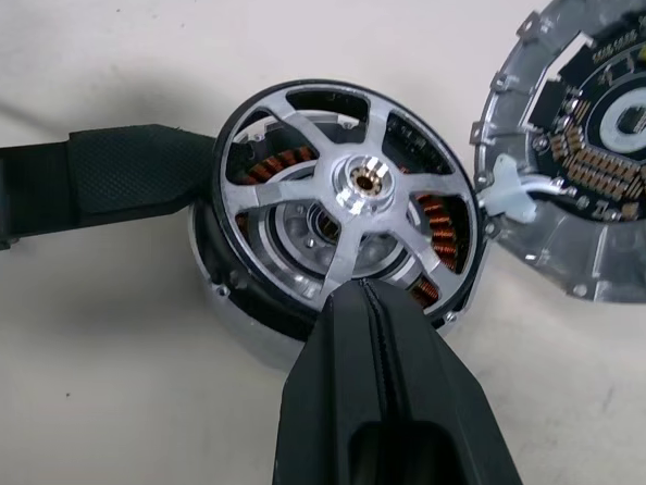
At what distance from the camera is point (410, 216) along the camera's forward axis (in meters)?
0.132

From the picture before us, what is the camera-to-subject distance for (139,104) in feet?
0.557

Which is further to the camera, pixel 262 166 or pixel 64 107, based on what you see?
pixel 64 107

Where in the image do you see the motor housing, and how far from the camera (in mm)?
[234, 311], 108 mm

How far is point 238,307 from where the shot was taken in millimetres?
105

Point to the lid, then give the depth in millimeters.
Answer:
(611, 150), 113 millimeters

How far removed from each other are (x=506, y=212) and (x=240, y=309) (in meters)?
0.083

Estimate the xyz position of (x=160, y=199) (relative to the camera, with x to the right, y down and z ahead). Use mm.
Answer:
(-44, -12, 116)

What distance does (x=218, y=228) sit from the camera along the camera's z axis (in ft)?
0.357

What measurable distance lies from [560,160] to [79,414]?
160 mm

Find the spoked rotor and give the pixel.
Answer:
(352, 194)

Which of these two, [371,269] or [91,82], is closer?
[371,269]

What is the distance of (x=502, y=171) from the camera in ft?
0.437

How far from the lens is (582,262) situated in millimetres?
111

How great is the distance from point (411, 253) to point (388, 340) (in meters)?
0.047

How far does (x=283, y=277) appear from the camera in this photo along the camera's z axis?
0.110m

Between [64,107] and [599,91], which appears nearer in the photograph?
[599,91]

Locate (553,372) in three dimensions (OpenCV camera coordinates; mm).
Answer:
(74, 42, 138)

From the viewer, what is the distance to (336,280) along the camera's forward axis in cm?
10.6

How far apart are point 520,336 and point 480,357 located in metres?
0.017
